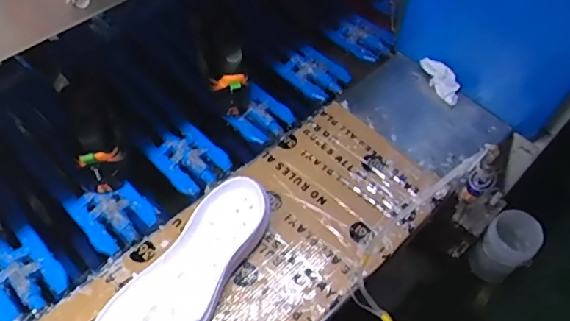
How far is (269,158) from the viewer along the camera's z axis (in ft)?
2.412

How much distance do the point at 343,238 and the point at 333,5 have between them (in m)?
0.737

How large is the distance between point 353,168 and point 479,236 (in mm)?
230

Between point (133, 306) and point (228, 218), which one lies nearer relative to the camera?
point (133, 306)

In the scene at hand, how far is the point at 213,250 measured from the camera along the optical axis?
620 mm

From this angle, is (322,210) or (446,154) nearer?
(322,210)

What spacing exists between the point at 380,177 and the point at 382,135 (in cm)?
8.1

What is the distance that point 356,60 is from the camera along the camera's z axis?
95.8 cm

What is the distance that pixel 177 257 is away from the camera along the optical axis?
61.3 cm

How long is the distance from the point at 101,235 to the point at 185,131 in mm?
220

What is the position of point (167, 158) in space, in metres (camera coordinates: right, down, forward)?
(-0.189, -0.003, 0.785)

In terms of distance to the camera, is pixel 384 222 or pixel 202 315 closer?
pixel 202 315

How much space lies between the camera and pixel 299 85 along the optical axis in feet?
2.958

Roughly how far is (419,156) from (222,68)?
1.088 feet

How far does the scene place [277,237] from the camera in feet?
2.166

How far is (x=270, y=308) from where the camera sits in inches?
23.77

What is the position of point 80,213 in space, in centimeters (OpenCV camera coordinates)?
(-30.2, 7.9, 72.1)

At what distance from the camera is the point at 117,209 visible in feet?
2.325

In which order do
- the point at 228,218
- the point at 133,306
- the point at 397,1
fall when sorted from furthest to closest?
the point at 397,1
the point at 228,218
the point at 133,306

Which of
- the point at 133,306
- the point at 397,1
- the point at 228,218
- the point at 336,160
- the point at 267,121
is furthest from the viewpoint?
the point at 397,1

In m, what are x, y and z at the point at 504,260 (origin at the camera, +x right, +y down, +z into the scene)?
(0.342, 0.155, 0.760)

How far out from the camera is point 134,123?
795 millimetres

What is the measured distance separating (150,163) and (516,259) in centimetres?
59.2
